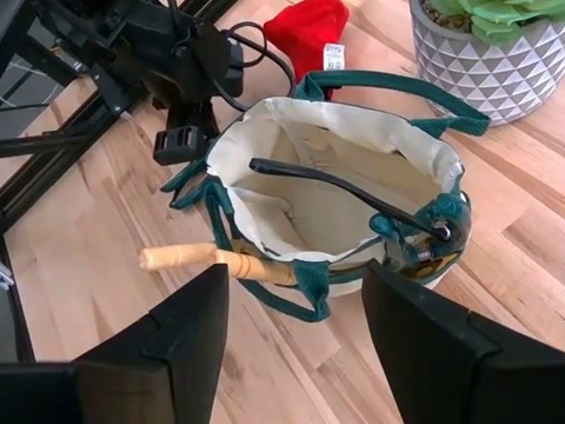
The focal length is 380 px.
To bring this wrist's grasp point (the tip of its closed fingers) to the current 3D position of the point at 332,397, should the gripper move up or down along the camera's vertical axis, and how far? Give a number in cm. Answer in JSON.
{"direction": "down", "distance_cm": 15.5}

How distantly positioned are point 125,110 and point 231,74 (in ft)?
0.931

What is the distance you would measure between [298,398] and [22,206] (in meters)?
0.566

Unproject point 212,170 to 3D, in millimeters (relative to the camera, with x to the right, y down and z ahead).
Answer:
(-60, -36, 323)

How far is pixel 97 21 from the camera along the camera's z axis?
12.17 inches

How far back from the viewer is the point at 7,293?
58.5cm

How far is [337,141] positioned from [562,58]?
0.189m

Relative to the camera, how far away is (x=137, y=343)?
6.1cm

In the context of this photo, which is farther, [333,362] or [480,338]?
[333,362]

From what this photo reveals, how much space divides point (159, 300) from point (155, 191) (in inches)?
6.17

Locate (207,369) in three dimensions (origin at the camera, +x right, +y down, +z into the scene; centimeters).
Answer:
(-1.6, 3.3, 7.9)

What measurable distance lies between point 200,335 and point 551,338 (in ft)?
1.123

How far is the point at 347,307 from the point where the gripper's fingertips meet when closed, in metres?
0.288

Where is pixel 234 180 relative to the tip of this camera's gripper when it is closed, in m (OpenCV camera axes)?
(-0.048, -0.046, 0.225)

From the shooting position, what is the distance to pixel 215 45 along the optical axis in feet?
1.131

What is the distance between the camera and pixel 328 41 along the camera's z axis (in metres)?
0.436

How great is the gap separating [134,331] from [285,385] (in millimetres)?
349

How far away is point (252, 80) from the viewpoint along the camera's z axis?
0.532 metres

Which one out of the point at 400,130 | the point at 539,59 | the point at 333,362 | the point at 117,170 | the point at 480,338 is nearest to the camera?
the point at 480,338

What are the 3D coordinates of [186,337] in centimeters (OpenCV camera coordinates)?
(-1.6, 2.1, 6.4)

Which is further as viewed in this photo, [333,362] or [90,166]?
[90,166]

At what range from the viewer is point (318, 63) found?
42.7 cm

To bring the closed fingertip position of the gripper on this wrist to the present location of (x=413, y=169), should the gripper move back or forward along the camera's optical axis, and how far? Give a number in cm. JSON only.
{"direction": "forward", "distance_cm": 16.5}

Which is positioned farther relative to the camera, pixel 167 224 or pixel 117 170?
pixel 117 170

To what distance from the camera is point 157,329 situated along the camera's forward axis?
0.066 m

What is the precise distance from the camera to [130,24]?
1.021ft

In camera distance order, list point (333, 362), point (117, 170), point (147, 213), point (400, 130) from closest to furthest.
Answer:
1. point (400, 130)
2. point (333, 362)
3. point (147, 213)
4. point (117, 170)
